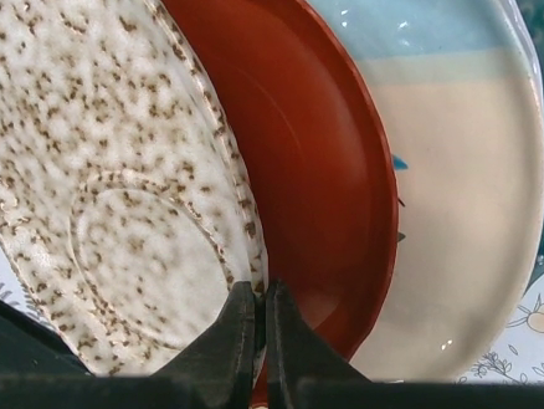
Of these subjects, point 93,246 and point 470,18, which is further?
point 93,246

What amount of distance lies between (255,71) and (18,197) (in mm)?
96

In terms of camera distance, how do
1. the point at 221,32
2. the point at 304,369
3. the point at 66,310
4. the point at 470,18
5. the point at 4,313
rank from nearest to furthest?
the point at 304,369 < the point at 470,18 < the point at 221,32 < the point at 66,310 < the point at 4,313

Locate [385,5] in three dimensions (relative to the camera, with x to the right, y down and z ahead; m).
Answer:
(0.033, -0.058, 0.145)

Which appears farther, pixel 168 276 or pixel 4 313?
pixel 4 313

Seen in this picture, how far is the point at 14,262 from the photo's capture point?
0.179 metres

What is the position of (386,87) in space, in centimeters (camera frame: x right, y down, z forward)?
(3.5, -3.6, 15.1)

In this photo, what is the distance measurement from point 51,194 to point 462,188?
0.441ft

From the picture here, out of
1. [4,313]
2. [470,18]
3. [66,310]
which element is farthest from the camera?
[4,313]

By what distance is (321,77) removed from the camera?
5.57 inches

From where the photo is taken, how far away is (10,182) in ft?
0.562

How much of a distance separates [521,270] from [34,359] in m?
0.340

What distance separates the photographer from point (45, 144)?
158mm

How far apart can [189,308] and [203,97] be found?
7.6 centimetres

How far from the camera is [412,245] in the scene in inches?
6.34

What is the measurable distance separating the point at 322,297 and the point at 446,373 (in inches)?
2.03

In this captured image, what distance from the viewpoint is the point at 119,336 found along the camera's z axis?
0.591 ft

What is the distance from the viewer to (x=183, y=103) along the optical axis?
0.422 feet

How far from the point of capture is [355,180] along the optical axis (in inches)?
5.71

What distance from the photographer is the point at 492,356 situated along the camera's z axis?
219 mm

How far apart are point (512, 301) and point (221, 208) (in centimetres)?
9.3

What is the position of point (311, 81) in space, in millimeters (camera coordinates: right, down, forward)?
(11, -36, 144)
